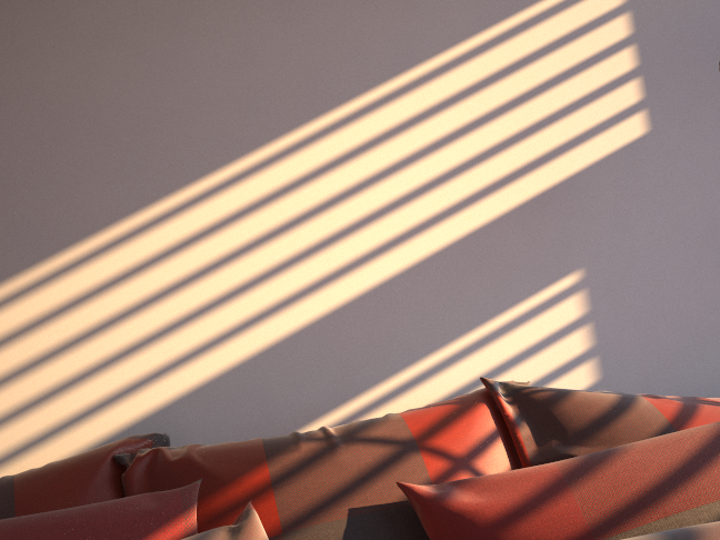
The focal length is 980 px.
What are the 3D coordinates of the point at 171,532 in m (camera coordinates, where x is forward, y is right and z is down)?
(1.49, -0.29, 0.40)

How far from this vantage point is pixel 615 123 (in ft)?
6.82

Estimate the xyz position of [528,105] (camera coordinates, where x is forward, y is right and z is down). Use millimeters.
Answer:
(2061, 351, -343)

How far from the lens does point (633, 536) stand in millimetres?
1352

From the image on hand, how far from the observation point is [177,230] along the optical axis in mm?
1949

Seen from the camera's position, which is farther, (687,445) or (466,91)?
(466,91)

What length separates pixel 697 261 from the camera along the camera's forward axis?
207 cm

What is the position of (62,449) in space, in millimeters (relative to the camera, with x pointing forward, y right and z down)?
(1875, -568, 343)

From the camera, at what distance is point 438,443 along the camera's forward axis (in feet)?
5.45

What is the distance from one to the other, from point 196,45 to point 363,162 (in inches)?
16.1

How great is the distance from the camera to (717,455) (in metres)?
1.43

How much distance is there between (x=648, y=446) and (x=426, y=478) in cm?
36

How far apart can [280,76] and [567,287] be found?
727 mm

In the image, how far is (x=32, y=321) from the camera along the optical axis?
190cm

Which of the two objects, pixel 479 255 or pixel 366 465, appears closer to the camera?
pixel 366 465

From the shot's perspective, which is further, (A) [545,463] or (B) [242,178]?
(B) [242,178]

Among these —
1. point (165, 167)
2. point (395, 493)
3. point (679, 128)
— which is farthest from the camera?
point (679, 128)

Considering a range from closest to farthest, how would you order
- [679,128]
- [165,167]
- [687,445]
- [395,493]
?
[687,445] → [395,493] → [165,167] → [679,128]

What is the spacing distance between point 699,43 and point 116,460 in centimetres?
147

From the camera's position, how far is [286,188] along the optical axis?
6.51 feet

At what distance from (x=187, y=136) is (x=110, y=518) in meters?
0.82

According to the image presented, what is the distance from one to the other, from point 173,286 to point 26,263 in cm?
28

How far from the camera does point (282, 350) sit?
1944 mm
